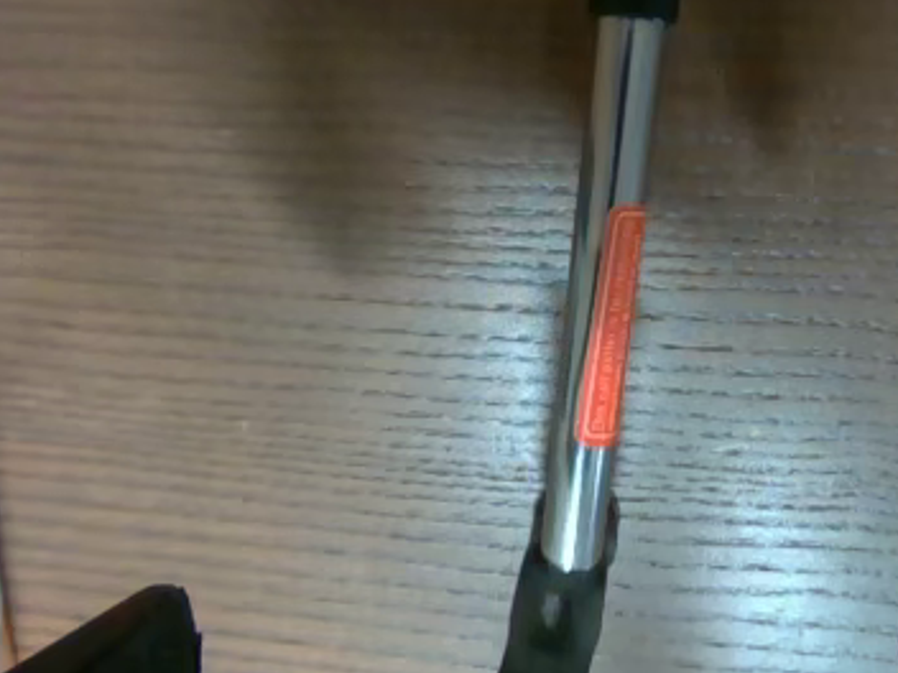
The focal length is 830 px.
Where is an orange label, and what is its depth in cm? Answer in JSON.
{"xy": [628, 217], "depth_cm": 11.5}
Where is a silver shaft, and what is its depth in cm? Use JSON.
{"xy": [628, 36], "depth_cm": 11.0}
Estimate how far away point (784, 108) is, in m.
0.133
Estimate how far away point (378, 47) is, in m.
0.133
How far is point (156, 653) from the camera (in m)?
0.086
